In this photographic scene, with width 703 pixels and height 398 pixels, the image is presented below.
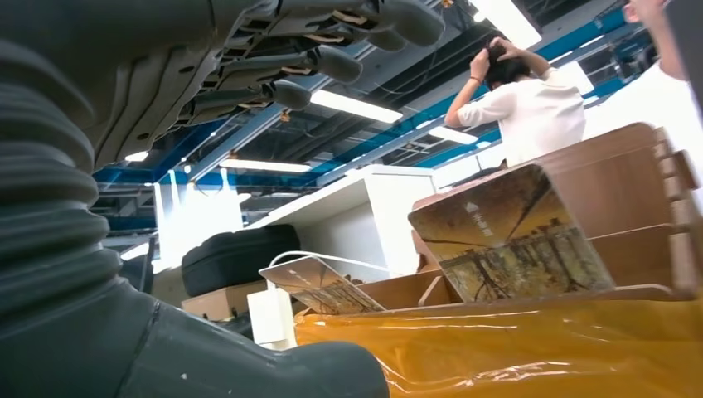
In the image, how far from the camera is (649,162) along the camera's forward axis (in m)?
0.19

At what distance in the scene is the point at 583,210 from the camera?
0.21 m

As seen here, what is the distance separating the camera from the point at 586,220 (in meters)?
0.21
